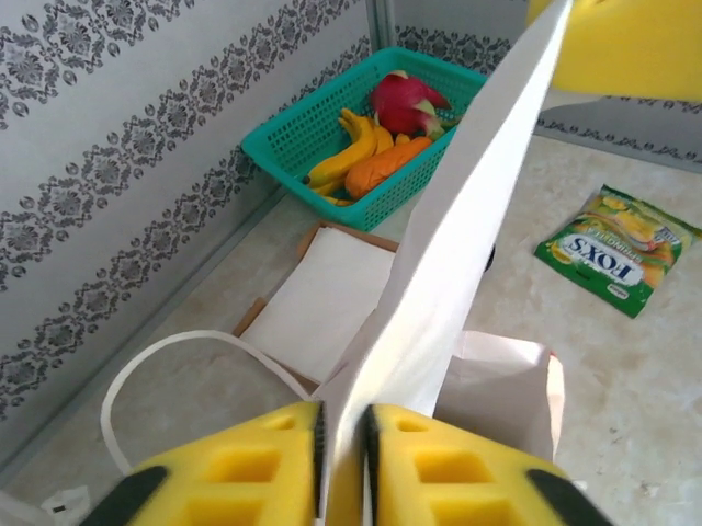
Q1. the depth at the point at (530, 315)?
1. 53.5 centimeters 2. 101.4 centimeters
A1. 1

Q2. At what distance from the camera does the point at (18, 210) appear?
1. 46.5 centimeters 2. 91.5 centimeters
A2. 1

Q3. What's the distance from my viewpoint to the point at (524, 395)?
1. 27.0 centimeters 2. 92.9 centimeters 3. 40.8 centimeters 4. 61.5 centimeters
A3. 1

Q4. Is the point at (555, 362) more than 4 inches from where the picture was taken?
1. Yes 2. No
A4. 1

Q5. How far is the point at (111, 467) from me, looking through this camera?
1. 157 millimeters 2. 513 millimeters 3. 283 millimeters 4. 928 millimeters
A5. 2

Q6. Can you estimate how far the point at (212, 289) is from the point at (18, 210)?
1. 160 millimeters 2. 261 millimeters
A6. 2

